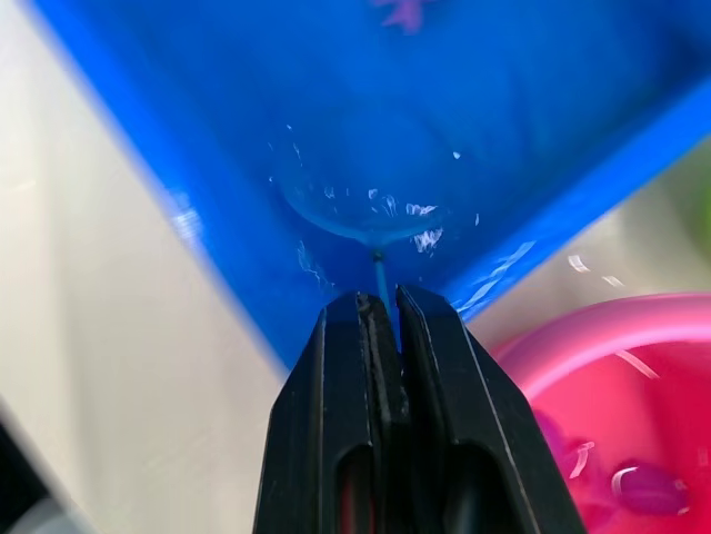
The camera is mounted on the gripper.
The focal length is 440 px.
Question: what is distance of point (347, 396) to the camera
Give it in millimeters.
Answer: 59 mm

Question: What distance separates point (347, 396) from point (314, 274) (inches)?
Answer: 3.7 in

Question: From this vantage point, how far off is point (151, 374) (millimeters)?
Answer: 174 mm

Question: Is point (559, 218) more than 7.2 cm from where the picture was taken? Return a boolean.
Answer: true

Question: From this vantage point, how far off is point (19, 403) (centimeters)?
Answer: 18.3 cm

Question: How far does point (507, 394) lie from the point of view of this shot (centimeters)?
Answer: 6.2 cm

